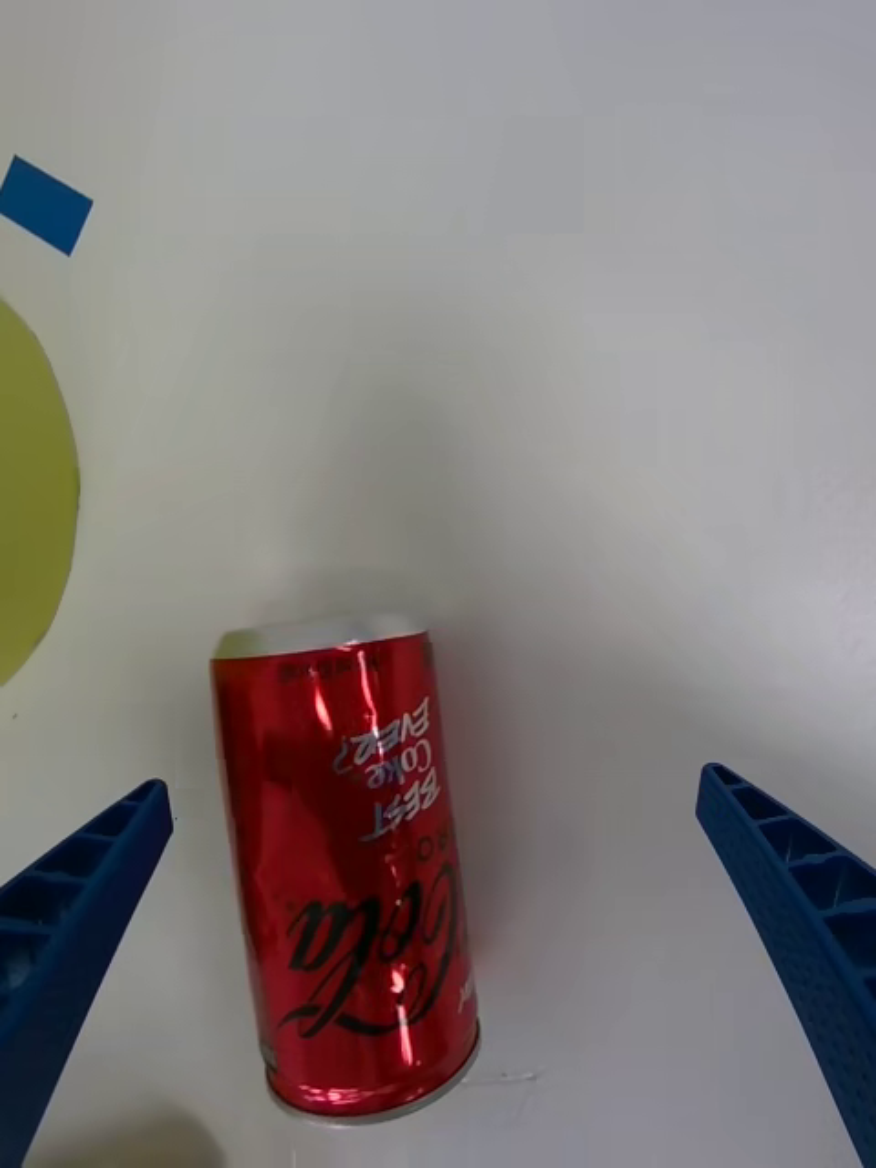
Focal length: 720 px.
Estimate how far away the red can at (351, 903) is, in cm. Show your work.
Physical size ≈ 10.3 cm
Edges: (316, 623), (379, 1118)
Size in the image = sqrt((379 - 316)^2 + (1118 - 623)^2) = 499 px
Depth = focal length * physical size / size in the image = 720 * 10.3 / 499 = 14.9 cm
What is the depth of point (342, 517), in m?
0.201
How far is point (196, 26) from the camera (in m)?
0.212
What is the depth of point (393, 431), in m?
0.195
